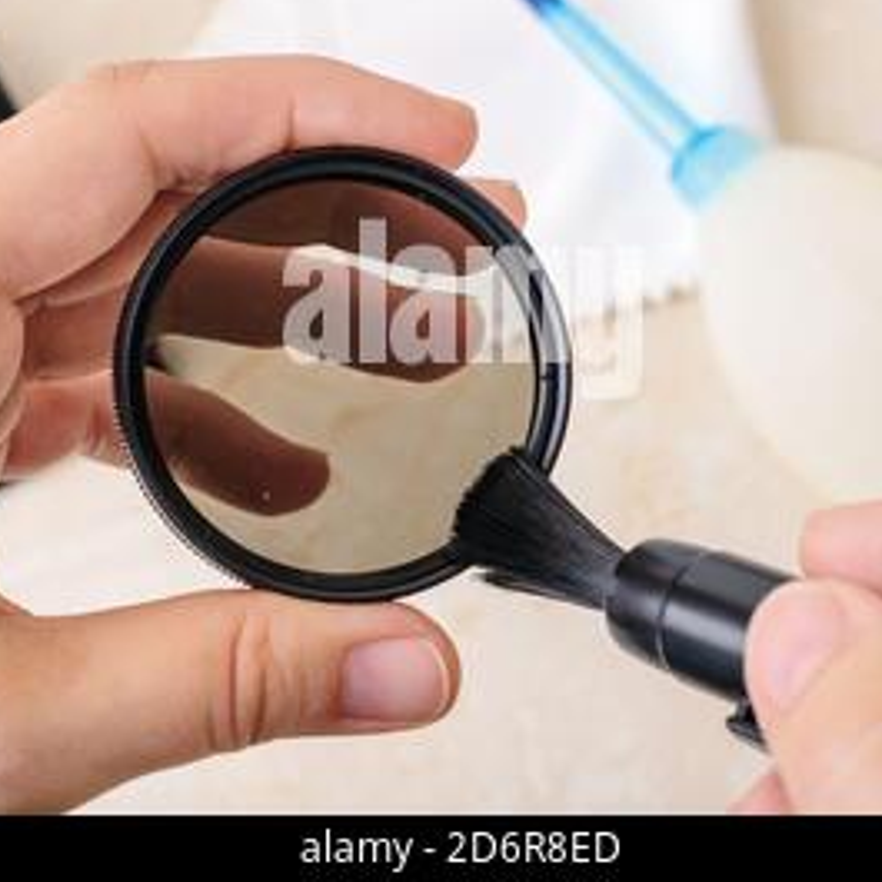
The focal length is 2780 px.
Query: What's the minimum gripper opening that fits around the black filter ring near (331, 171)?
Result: 5.9 cm.
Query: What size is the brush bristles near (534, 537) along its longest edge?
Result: 2.2 cm.
